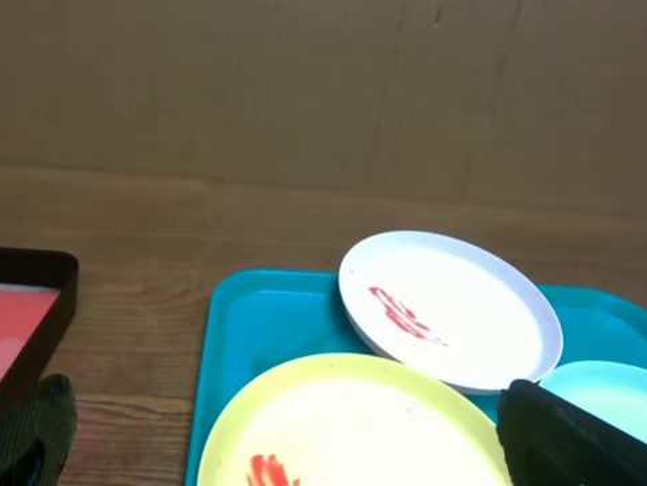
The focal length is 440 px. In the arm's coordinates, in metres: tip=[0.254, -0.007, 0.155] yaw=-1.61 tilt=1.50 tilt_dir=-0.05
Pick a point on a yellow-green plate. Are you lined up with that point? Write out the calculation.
Yellow-green plate: at (355, 425)
Where the gripper would land if lowered straight down: below the picture
Error right in the picture ~ 0.064 m
Error up in the picture ~ 0.121 m
Picture right, in the arm's axes = (cos(yaw), sin(yaw)) = (cos(-1.61), sin(-1.61)) = (-0.039, -0.999)
Picture up, in the arm's axes = (-sin(yaw), cos(yaw)) = (0.999, -0.039)
Move = error right * picture right + error up * picture up = 0.064 * (-0.039, -0.999) + 0.121 * (0.999, -0.039) = (0.118, -0.069) m
New position = tip + move = (0.254, -0.007) + (0.118, -0.069) = (0.372, -0.076) m
Distance to move = sqrt(0.118**2 + (-0.069)**2) = 0.137 m
Lined up (within 0.02 m)? 0.137 >= 0.02, so no
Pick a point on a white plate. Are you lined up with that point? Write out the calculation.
White plate: at (450, 309)
Where the gripper would land if lowered straight down: below the picture
Error right in the picture ~ 0.165 m
Error up in the picture ~ 0.246 m
Picture right, in the arm's axes = (cos(yaw), sin(yaw)) = (cos(-1.61), sin(-1.61)) = (-0.039, -0.999)
Picture up, in the arm's axes = (-sin(yaw), cos(yaw)) = (0.999, -0.039)
Move = error right * picture right + error up * picture up = 0.165 * (-0.039, -0.999) + 0.246 * (0.999, -0.039) = (0.239, -0.174) m
New position = tip + move = (0.254, -0.007) + (0.239, -0.174) = (0.493, -0.181) m
Distance to move = sqrt(0.239**2 + (-0.174)**2) = 0.296 m
Lined up (within 0.02 m)? 0.296 >= 0.02, so no
